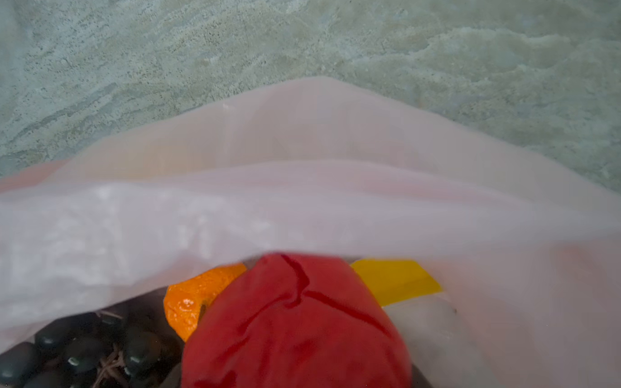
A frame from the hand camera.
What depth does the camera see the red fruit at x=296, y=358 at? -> 7.1 centimetres
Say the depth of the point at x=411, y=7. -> 21.1 centimetres
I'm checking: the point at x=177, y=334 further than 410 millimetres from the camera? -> No
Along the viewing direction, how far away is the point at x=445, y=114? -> 20.2 centimetres
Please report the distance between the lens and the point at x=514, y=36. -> 20.4 centimetres
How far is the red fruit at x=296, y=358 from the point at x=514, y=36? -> 22.7 centimetres
